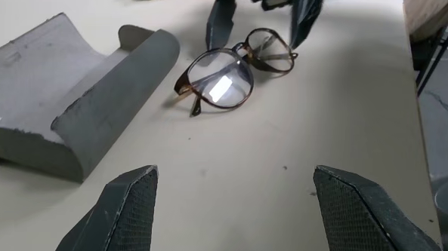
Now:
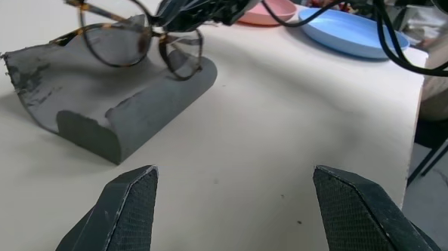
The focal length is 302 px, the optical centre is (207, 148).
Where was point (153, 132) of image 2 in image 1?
[119, 132]
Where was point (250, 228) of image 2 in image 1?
[260, 220]
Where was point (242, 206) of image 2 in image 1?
[243, 195]
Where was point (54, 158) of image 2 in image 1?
[1, 196]
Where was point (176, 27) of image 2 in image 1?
moved
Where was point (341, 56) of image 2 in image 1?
out of view
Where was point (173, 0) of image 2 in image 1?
moved
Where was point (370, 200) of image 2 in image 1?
on the gripper
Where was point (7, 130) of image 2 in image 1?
out of view
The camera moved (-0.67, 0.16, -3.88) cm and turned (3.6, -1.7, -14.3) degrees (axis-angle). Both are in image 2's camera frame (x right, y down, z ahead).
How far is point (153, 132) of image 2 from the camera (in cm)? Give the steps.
Match in image 1: (119, 132)
Lens distortion: small
Without the rotation = (119, 132) rotated by (-3.6, 1.7, 14.3) degrees = (133, 131)
Parallax in x = 133 - 153 = -20 px
Pixels from centre = 133 - 207 = -74 px
Depth = (focal length * move right - pixels from centre * move ahead) / parallax = (302 * (-0.67) - (-74) * (-3.88)) / (-20) = (-202.34 - 287.12) / (-20) = -489.46 / (-20) = 24.5 cm
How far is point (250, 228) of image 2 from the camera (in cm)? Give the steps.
Match in image 1: (260, 220)
Lens distortion: small
Without the rotation = (260, 220) rotated by (-3.6, 1.7, 14.3) degrees = (248, 253)
Parallax in y = 253 - 228 = 25 px
Pixels from centre = 253 - 148 = 105 px
Depth = (focal length * move down - pixels from centre * move ahead) / parallax = (302 * 0.16 - 105 * (-3.88)) / 25 = (48.32 - (-407.4)) / 25 = 455.72 / 25 = 18.2 cm
